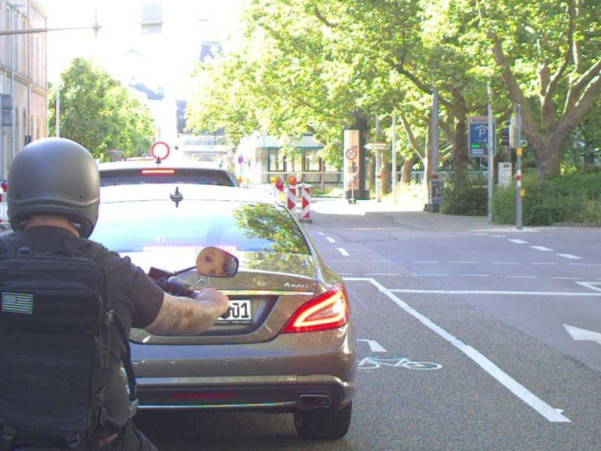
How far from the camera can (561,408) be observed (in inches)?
499

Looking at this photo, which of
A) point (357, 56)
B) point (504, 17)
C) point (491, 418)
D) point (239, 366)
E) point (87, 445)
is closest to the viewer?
point (87, 445)

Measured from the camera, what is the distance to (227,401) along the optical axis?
9.62 meters

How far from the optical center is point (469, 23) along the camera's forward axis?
5944 cm

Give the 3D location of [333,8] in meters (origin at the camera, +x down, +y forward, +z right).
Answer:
(-8.57, 76.28, 1.30)

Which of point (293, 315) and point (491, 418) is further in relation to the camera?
point (491, 418)

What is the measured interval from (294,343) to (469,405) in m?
3.14

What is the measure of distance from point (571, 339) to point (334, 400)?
8.43 meters

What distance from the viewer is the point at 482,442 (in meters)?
10.9

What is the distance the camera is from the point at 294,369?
969cm

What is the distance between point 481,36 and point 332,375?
46680mm

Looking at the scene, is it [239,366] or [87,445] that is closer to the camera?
[87,445]

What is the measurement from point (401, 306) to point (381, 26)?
160 feet

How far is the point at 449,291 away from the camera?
2510 centimetres

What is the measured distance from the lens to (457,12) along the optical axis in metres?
58.5

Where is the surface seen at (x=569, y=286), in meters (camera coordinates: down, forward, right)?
(0.83, 26.51, 3.69)

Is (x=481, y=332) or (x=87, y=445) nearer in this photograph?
(x=87, y=445)

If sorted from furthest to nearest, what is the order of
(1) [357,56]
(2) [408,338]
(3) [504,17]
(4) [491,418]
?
(1) [357,56], (3) [504,17], (2) [408,338], (4) [491,418]

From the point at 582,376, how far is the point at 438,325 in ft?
15.4

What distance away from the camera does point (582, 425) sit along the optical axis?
1174 centimetres

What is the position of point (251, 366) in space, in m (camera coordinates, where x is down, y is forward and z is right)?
(0.70, 9.60, -0.24)

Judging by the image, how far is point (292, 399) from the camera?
9669 mm

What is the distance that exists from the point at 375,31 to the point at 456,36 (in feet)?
37.3
